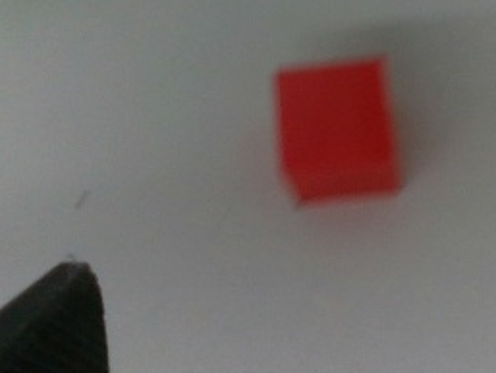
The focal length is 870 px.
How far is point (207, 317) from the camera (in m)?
0.397
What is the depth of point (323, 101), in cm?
37.7
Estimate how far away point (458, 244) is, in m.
0.398
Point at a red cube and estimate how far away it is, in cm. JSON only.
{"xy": [334, 120], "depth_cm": 37.3}
